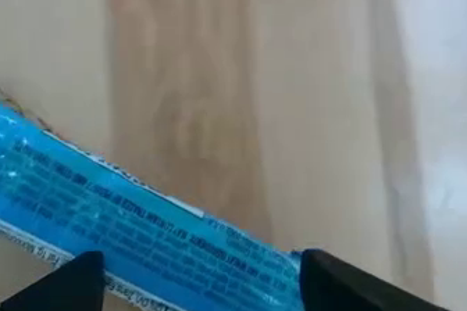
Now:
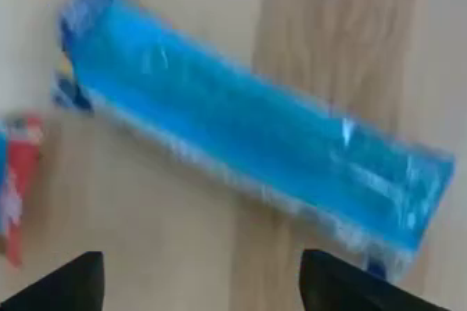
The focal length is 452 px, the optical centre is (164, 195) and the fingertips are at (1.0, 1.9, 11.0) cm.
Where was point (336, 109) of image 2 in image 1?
[208, 213]
